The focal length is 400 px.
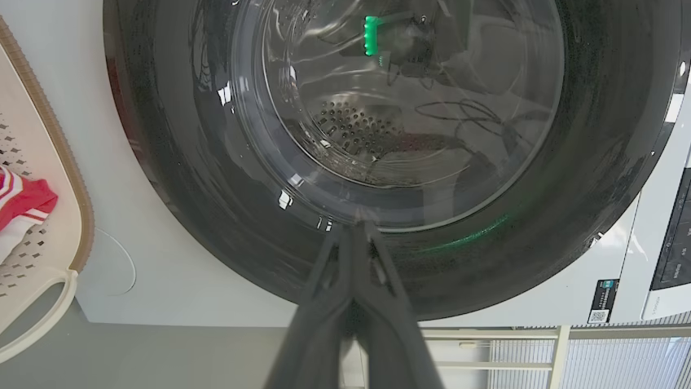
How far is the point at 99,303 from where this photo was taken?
0.513 m

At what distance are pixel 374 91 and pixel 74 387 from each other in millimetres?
529

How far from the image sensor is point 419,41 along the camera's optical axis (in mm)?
323

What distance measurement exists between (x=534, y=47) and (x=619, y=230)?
7.59 inches

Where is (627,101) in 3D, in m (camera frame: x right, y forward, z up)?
(0.206, 0.273, 0.067)

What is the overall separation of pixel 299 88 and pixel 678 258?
0.402 m

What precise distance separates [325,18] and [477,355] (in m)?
1.270

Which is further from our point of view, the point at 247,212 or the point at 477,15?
the point at 247,212

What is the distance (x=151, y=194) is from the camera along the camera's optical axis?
0.414 metres

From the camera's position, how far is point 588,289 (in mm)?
398

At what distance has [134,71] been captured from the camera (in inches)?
12.12

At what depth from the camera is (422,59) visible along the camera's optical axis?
1.080 ft

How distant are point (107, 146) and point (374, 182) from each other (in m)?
0.262

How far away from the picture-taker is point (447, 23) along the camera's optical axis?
311 millimetres

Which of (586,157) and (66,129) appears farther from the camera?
(66,129)

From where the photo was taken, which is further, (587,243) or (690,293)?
(690,293)

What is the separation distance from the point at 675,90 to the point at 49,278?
1.724ft

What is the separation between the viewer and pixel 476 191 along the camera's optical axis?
358mm

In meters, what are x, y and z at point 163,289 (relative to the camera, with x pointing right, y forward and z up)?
(-0.212, 0.482, -0.111)

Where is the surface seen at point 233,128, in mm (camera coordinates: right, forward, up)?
(-97, 345, 57)

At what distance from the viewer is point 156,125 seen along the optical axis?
1.074ft
